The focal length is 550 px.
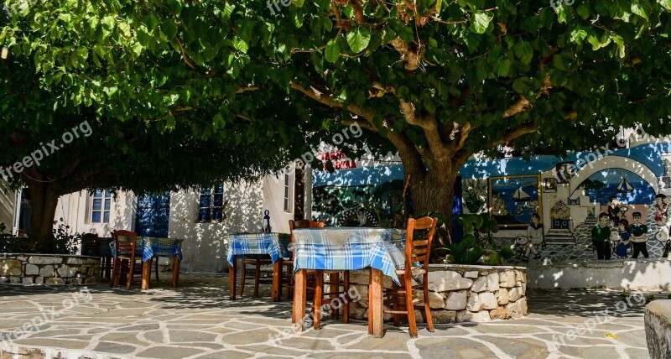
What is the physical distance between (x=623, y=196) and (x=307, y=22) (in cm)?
832

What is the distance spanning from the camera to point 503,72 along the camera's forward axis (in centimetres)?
477

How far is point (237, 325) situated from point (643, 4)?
4672 mm

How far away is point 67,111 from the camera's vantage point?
8344 millimetres

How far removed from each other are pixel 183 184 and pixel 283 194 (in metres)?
3.15

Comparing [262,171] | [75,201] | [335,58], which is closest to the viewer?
[335,58]

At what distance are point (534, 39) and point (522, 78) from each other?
508mm

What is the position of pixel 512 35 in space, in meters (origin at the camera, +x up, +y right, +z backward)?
(1.38, 1.71, -5.25)

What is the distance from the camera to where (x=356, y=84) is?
20.7 feet

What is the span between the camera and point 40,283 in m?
11.2

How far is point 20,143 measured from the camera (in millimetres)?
10547

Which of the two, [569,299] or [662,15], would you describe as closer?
[662,15]

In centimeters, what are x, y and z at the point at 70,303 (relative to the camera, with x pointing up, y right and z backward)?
(-178, -381, -786)

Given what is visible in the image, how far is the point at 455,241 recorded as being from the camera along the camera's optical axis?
38.7ft

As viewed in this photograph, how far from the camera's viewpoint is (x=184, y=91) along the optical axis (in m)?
6.04

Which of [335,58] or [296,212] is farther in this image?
[296,212]

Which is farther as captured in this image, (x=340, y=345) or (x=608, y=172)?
(x=608, y=172)

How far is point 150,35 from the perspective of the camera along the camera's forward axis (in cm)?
490

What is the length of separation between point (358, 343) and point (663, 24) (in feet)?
12.5

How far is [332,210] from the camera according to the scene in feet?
44.2

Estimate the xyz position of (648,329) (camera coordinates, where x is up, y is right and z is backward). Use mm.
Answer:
(-588, 1231, -2145)

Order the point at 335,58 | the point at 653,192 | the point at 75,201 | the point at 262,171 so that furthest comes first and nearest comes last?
1. the point at 75,201
2. the point at 262,171
3. the point at 653,192
4. the point at 335,58

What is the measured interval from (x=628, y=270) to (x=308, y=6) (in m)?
8.80
